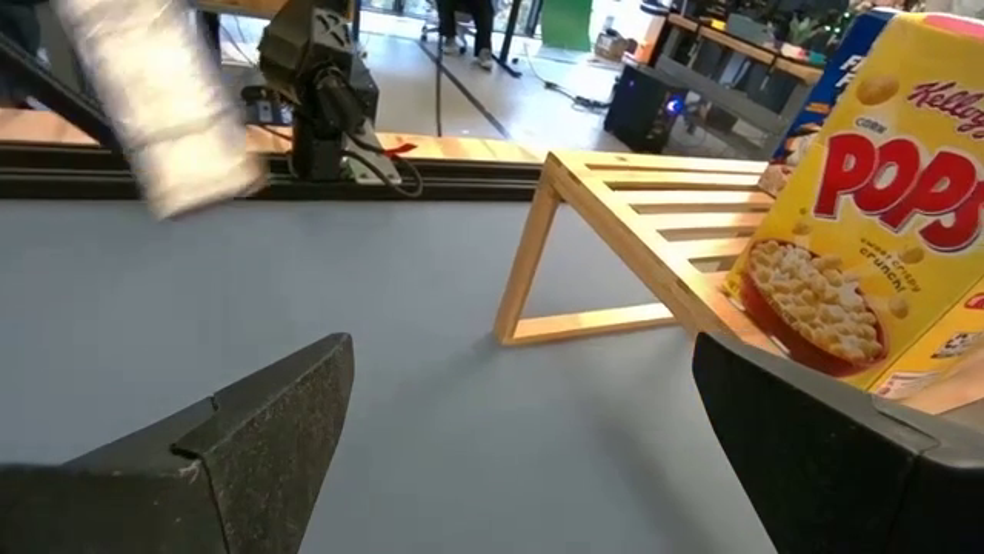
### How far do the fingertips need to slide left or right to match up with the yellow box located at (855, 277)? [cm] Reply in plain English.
The arm's lateral step to align the jaws with the yellow box located at (855, 277) is 12.0 centimetres right.

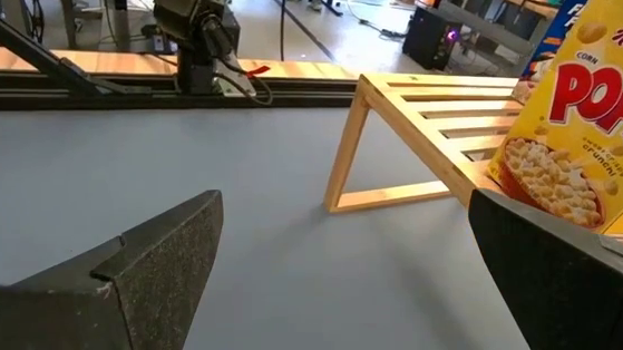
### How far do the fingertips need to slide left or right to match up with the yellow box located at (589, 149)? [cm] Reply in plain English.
The arm's lateral step to align the jaws with the yellow box located at (589, 149) is 12.0 centimetres right.

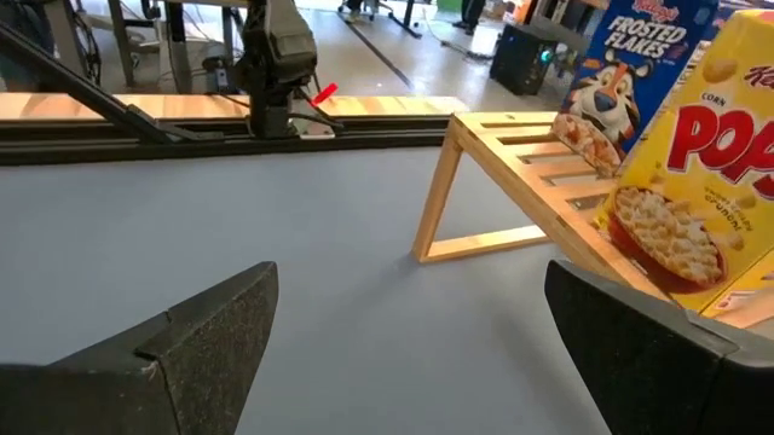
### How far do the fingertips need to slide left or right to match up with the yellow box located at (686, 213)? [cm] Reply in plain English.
The arm's lateral step to align the jaws with the yellow box located at (686, 213) is 13.2 centimetres right.

